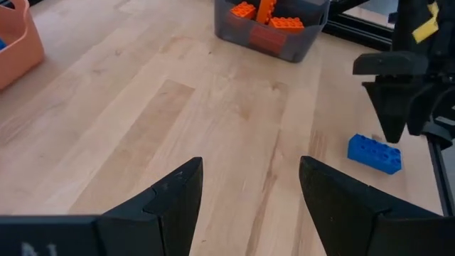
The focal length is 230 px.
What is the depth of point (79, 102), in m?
0.313
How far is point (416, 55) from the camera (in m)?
0.207
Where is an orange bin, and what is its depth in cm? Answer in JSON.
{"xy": [23, 53], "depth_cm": 30.4}
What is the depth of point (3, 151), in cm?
26.2
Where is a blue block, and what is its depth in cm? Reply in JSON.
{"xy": [372, 153], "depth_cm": 31.5}
